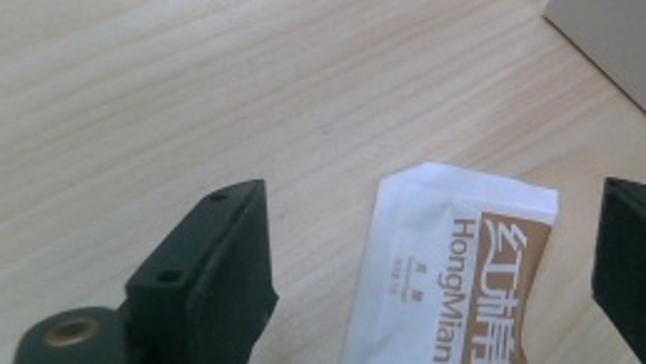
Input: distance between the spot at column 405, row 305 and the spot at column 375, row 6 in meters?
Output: 0.106 m.
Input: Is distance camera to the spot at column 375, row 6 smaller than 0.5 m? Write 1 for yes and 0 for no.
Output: 1
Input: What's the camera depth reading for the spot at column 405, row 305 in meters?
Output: 0.141 m.
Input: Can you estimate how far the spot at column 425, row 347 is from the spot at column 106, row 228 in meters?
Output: 0.089 m.
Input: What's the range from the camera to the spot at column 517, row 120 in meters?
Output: 0.170 m.
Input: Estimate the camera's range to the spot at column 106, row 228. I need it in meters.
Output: 0.149 m.
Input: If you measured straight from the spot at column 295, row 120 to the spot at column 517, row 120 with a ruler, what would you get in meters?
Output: 0.071 m.
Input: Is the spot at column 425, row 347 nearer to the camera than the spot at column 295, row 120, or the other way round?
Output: The spot at column 425, row 347.
